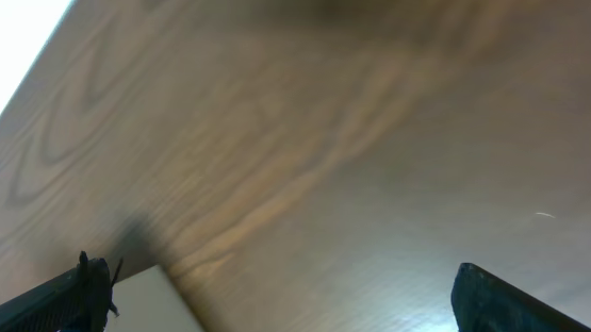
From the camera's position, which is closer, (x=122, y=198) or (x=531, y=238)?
(x=531, y=238)

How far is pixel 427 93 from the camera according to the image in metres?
0.26

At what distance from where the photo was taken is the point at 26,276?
44.7 cm

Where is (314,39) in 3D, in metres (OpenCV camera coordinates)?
(0.016, -0.106, 0.289)

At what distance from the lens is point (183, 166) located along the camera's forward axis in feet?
1.13

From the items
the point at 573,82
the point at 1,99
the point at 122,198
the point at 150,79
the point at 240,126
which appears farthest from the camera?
the point at 1,99

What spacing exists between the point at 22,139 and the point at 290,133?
379 mm

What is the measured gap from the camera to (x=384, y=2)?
0.27m

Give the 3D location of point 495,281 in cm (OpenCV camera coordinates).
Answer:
(4.7, 2.7, 8.2)

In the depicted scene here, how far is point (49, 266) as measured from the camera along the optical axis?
42.9 centimetres

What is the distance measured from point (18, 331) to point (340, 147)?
0.25 metres

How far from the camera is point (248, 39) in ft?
1.02

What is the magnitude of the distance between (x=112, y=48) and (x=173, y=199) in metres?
0.18

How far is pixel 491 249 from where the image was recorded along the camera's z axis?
0.825 ft

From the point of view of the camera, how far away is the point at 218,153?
0.33 meters

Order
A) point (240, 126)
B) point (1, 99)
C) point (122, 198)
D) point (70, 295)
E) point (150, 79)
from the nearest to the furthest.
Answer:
point (70, 295)
point (240, 126)
point (150, 79)
point (122, 198)
point (1, 99)

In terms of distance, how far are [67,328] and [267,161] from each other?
9.32 inches

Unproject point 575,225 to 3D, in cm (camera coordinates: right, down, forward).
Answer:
(18.4, 3.9, 23.3)

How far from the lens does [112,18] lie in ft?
1.21

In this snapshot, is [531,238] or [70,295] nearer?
[70,295]

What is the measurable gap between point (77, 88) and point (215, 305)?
0.973 ft

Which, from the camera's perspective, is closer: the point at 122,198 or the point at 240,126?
the point at 240,126

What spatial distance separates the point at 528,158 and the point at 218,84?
0.26 meters
